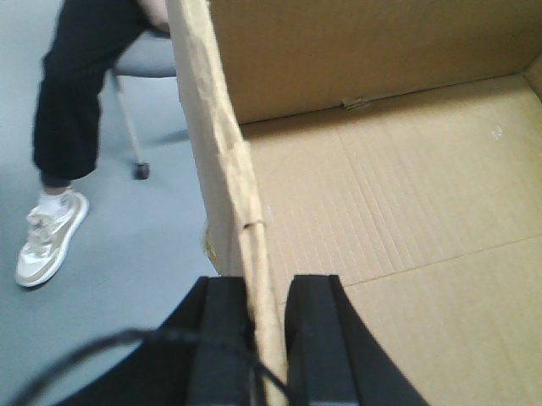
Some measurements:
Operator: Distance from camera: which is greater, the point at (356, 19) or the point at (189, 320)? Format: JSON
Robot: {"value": "point at (356, 19)"}
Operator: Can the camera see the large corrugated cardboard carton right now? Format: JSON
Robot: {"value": true}
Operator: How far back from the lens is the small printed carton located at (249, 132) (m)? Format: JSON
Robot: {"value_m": null}
